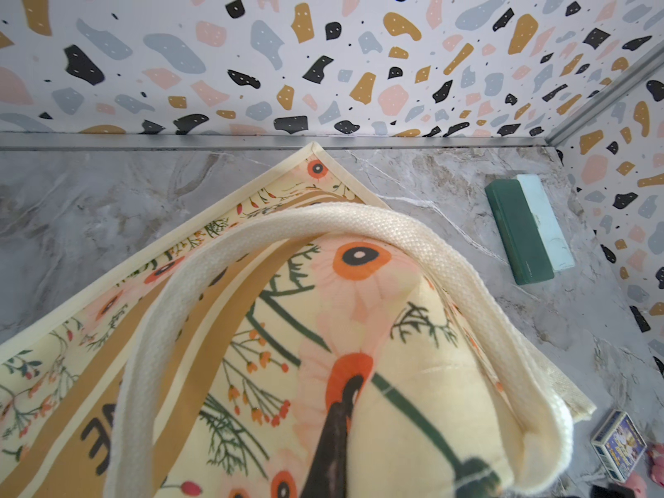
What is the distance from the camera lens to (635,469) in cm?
41.2

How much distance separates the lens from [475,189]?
0.54 m

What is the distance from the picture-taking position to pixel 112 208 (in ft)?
1.20

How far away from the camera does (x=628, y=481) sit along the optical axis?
396mm

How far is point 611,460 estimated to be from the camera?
0.40 meters

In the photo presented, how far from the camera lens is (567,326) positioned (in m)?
0.48

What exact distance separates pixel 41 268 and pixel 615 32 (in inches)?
34.39

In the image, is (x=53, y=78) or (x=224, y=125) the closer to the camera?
(x=53, y=78)

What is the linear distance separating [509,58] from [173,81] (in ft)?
1.63

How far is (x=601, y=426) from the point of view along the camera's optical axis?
0.43m

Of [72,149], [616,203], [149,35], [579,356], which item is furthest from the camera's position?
[616,203]

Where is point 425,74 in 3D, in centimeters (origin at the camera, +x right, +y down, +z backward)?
(14.8, -25.5, -43.5)

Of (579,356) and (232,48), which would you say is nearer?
(232,48)

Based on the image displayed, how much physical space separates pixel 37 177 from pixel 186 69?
0.689 feet

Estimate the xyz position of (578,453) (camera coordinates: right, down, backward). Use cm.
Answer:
(39.4, 30.5, -40.2)

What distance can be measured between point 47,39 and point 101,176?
129 millimetres

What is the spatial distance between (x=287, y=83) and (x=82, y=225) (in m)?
0.30

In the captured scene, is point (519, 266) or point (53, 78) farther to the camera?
point (519, 266)

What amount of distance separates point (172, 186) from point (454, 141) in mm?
525

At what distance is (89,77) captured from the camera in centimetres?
34.4

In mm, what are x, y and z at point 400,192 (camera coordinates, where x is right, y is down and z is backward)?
(122, -91, -484)

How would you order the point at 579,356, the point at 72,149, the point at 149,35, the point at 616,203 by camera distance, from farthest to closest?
the point at 616,203 → the point at 579,356 → the point at 72,149 → the point at 149,35

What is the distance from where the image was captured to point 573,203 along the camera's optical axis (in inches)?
23.61
